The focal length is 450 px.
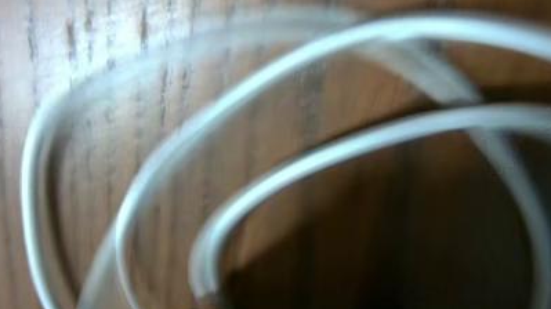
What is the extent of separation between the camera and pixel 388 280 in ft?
0.29

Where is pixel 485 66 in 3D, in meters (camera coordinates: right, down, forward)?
(0.033, -0.014, 0.070)

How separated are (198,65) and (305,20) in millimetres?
20

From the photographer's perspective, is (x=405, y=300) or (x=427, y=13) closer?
(x=427, y=13)

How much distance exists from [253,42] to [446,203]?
4.4cm

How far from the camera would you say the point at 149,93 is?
0.08m

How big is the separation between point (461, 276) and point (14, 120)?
0.303 ft

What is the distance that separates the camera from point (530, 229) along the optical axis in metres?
0.08

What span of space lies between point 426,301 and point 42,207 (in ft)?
0.27

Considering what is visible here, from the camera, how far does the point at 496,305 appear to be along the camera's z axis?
86mm

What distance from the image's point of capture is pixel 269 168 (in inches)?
3.29

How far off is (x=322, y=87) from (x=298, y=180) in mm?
18

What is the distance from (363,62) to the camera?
73 millimetres

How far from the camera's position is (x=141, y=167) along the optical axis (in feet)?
0.29

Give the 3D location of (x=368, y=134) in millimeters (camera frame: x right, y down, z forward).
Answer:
(16, -3, 77)

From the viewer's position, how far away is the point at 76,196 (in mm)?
93

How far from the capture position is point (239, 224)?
0.292 ft

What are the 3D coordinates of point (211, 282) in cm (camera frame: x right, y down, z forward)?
(-1.4, 2.8, 9.6)

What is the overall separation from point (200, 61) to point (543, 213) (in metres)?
0.07
